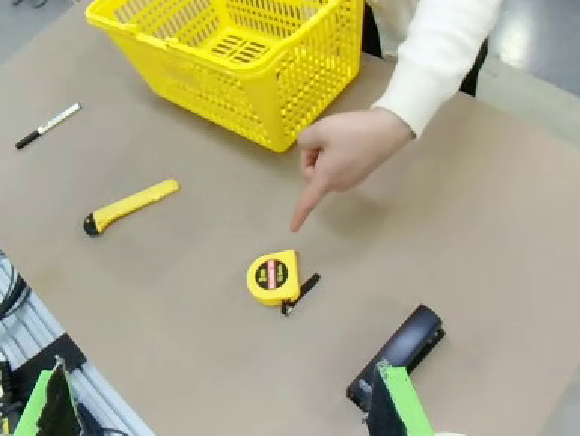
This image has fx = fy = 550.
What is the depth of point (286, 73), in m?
0.614
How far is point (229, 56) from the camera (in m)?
0.879
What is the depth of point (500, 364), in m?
0.492
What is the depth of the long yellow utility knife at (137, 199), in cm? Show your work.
True span ≈ 14.0 cm
Edges: (85, 230), (172, 180)
Apparent span = √((172 − 85)² + (230 − 180)²) = 100 px
Depth = focal length × true span / apparent span = 550 × 14.0 / 100 = 77.0 cm
